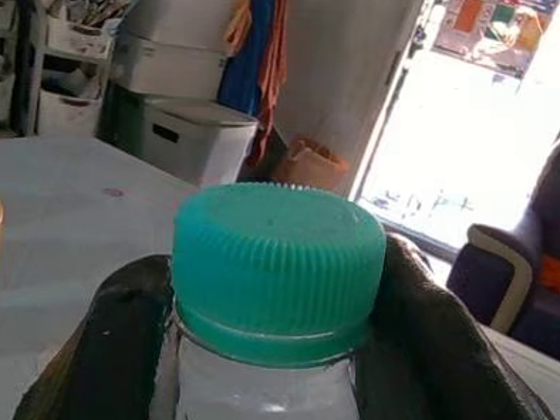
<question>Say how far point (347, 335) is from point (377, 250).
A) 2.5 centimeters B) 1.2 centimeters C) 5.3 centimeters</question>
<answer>B</answer>
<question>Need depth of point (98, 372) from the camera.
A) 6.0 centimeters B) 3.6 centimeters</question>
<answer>A</answer>
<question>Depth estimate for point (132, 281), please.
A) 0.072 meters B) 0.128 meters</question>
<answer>A</answer>
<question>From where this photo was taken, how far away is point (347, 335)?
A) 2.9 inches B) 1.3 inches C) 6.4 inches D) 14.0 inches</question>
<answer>A</answer>
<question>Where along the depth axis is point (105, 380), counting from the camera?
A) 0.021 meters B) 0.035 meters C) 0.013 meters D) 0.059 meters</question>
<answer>D</answer>
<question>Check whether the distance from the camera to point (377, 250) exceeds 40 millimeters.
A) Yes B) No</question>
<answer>A</answer>
